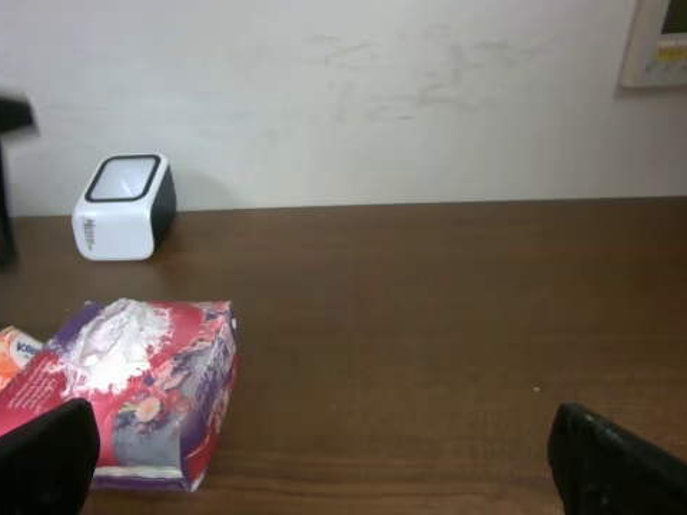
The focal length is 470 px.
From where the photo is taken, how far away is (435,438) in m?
0.297

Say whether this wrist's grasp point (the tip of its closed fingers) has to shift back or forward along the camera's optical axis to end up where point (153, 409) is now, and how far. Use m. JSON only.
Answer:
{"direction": "forward", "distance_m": 0.152}

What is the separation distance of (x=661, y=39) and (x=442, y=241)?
324 millimetres

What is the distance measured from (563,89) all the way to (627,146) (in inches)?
4.62

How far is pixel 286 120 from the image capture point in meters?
0.578

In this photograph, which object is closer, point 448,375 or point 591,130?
point 448,375

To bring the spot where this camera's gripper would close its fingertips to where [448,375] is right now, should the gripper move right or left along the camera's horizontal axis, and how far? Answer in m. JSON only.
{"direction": "right", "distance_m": 0.082}

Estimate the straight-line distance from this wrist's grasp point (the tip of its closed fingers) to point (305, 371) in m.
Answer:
0.264

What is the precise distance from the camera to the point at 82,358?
27.6 centimetres

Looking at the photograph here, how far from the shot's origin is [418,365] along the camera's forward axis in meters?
0.355

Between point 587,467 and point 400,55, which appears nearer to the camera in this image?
point 587,467

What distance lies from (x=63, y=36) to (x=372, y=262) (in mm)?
451

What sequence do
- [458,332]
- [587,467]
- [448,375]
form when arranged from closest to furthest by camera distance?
[587,467] → [448,375] → [458,332]

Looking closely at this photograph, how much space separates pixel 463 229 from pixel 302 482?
0.368m

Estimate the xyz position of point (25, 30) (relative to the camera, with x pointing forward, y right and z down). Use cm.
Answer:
(52.5, -37.7, -26.9)

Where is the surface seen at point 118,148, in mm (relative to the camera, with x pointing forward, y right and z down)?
(594, -296, -144)

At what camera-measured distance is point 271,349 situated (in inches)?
14.78

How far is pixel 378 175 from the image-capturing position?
2.011 feet

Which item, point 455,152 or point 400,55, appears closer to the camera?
point 400,55

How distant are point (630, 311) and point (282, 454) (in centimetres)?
31.9

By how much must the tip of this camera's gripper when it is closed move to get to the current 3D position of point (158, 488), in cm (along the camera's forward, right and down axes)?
(16.4, -10.1, 9.7)

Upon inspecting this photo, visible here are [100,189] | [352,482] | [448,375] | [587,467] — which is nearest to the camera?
[587,467]

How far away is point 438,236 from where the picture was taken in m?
0.542

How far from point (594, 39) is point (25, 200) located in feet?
2.488

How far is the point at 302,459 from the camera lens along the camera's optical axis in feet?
0.932

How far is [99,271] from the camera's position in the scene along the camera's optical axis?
1.626 feet

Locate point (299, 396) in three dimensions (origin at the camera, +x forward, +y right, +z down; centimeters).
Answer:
(32.9, -3.1, 9.9)
